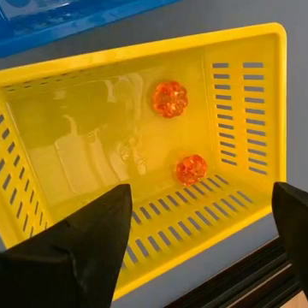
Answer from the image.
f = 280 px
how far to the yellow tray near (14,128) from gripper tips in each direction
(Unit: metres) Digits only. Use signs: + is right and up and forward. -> (-0.093, 0.018, 0.041)
